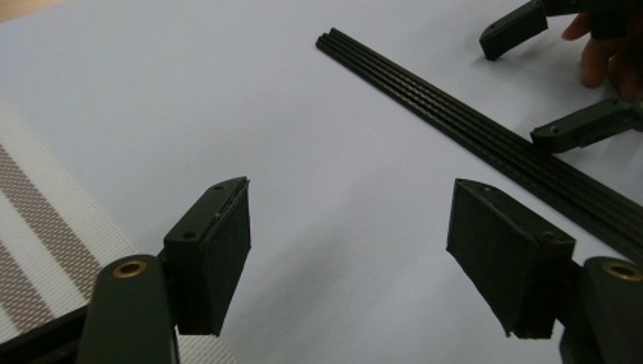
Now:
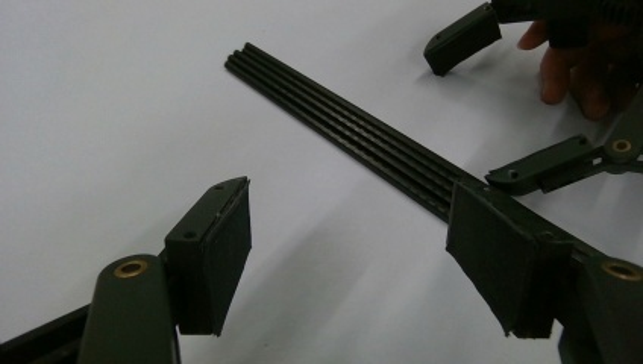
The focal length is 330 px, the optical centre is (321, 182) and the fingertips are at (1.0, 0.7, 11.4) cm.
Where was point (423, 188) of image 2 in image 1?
[478, 142]
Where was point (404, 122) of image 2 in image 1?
[461, 94]
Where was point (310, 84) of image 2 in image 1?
[384, 60]
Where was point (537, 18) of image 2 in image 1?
[581, 11]
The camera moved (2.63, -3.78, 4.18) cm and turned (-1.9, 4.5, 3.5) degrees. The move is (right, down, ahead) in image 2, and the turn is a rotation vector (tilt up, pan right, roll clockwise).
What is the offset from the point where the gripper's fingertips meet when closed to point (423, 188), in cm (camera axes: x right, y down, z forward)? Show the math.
In image 1: (478, 142)
Lens distortion: small
With the camera's turn undone = (478, 142) rotated by (1.9, -4.5, -3.5) degrees = (445, 124)
Parallax in y = 124 - 188 = -64 px
Pixels from centre = 124 - 182 = -58 px
Depth = (focal length * move down - pixels from centre * move ahead) / parallax = (330 * (-3.78) - (-58) * 4.18) / (-64) = (-1247.4 - (-242.44)) / (-64) = -1004.96 / (-64) = 15.7 cm
Right of the camera = (x - centre x) * depth / focal length = (423 - 321) * 15.7 / 330 = 4.9 cm
Down from the camera = (y - centre y) * depth / focal length = (188 - 182) * 15.7 / 330 = 0.3 cm
From the fingertips = (right, down, depth) - fingertips = (4.9, 0.3, 15.7) - (1.0, 0.7, 11.4) = (3.9, -0.4, 4.3) cm
Would closing now pinch that exact spot? no
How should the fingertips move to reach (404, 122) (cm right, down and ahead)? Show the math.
In image 1: (461, 94)
Lens distortion: small
With the camera's turn undone = (461, 94) rotated by (1.9, -4.5, -3.5) degrees = (427, 77)
Parallax in y = 77 - 122 = -45 px
Pixels from centre = 77 - 182 = -105 px
Depth = (focal length * move down - pixels from centre * move ahead) / parallax = (330 * (-3.78) - (-105) * 4.18) / (-45) = (-1247.4 - (-438.9)) / (-45) = -808.5 / (-45) = 18.0 cm
Right of the camera = (x - centre x) * depth / focal length = (404 - 321) * 18.0 / 330 = 4.5 cm
Down from the camera = (y - centre y) * depth / focal length = (122 - 182) * 18.0 / 330 = -3.3 cm
From the fingertips = (right, down, depth) - fingertips = (4.5, -3.3, 18.0) - (1.0, 0.7, 11.4) = (3.5, -4.0, 6.6) cm
Would closing now pinch that exact spot? no
